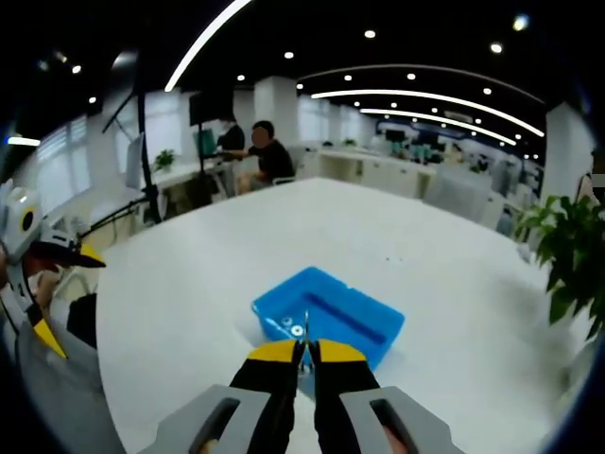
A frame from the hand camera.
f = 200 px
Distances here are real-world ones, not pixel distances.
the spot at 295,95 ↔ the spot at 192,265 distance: 4.03 m
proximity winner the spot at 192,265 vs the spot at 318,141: the spot at 192,265
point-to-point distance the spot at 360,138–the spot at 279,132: 3.15 m
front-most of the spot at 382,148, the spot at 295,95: the spot at 295,95
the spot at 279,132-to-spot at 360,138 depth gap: 2.01 m
